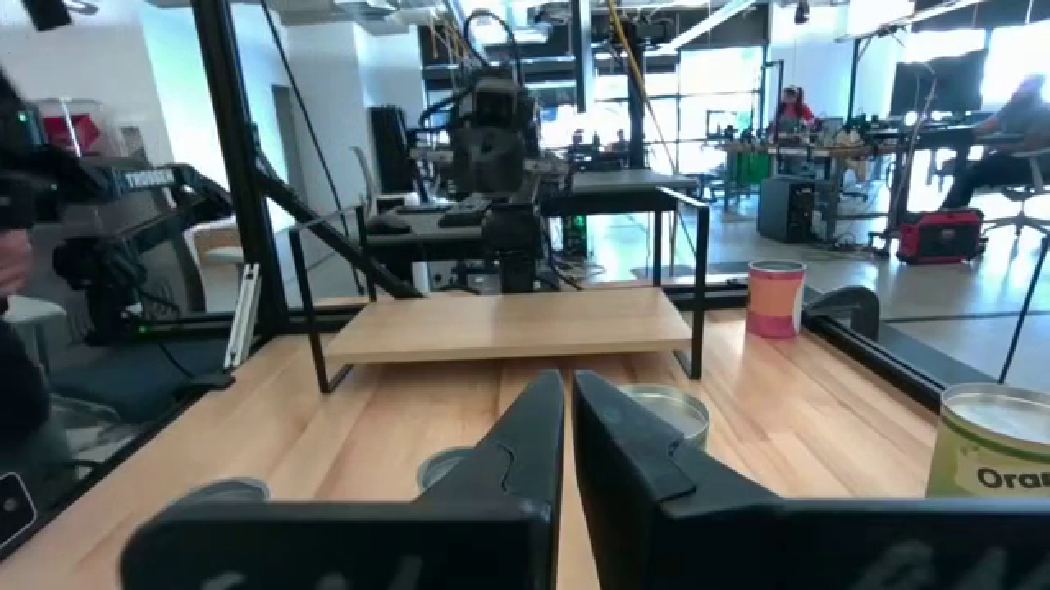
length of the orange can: 3.8 inches.
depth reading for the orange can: 25.7 inches.
